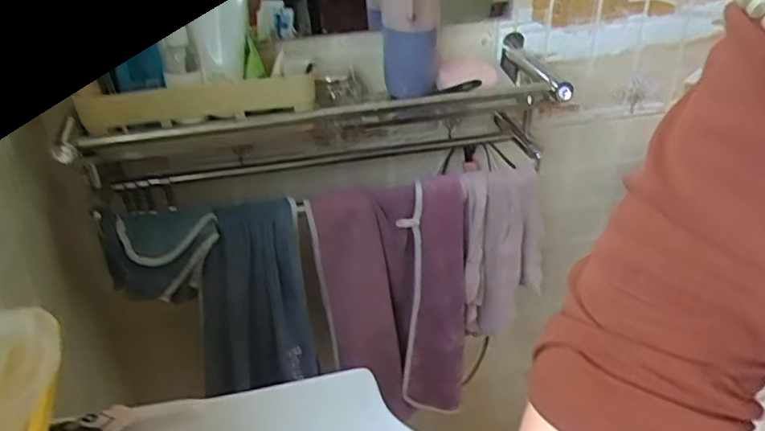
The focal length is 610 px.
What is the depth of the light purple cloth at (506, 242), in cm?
87.8
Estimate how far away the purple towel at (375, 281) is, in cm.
86.9
